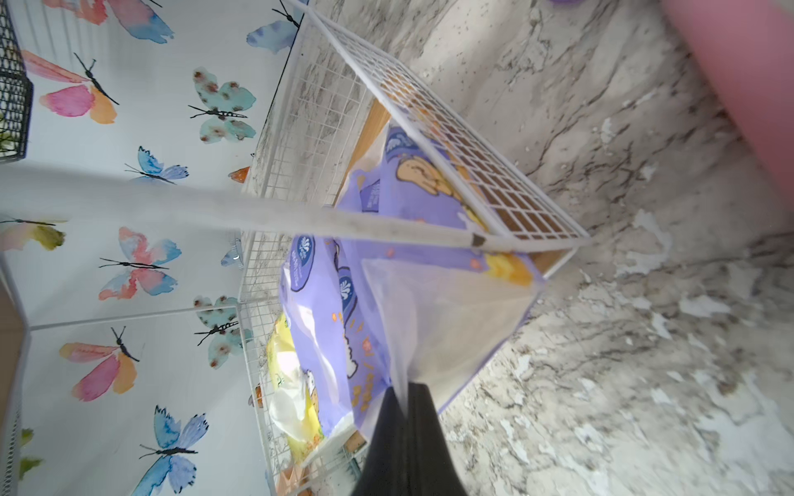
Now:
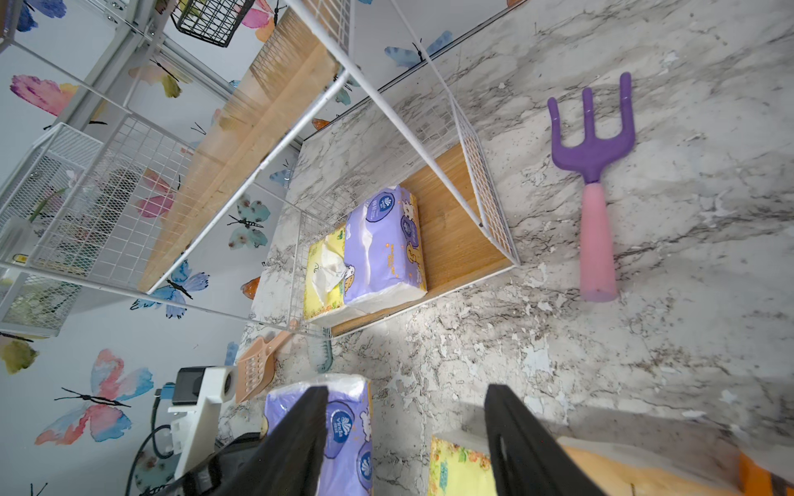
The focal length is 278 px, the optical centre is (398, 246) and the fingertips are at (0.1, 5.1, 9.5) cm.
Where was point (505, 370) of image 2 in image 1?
[678, 482]
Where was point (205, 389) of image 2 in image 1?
out of view
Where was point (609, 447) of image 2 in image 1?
out of view
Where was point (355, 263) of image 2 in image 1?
[311, 366]
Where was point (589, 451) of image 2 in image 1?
out of view
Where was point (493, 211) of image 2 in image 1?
[486, 162]
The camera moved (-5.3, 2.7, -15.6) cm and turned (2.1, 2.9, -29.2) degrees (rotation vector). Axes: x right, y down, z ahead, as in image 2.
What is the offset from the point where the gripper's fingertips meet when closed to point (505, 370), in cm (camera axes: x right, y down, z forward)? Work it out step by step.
Same point in image 1: (678, 482)
Lens distortion: small
With the camera's turn undone = (678, 482) rotated by (-2.1, -2.9, 29.2) degrees = (512, 596)
Parallax in y = 596 - 370 = 226 px
Pixels from centre = 596 - 246 = 350 px
Depth = (focal length * move down - pixels from centre * move ahead) / parallax = (278 * 2.7 - 350 * (-15.6)) / 226 = (750.6 - (-5460)) / 226 = 6210.6 / 226 = 27.5 cm
Right of the camera ~ 10.5 cm
Down from the camera ~ 11.5 cm
From the fingertips = (right, down, depth) - fingertips = (10.5, 11.5, 27.5) - (0.1, 5.1, 9.5) = (10.4, 6.4, 18.0) cm
Would the fingertips close on that exact spot? no
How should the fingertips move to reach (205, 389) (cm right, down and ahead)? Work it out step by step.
Same point in image 1: out of view, so can't triangulate
Depth by eye ~ 25.1 cm
Right of the camera ~ -17.6 cm
Down from the camera ~ 12.1 cm
From the fingertips = (right, down, depth) - fingertips = (-17.6, 12.1, 25.1) - (0.1, 5.1, 9.5) = (-17.7, 7.0, 15.6) cm
Would the fingertips close on that exact spot? no
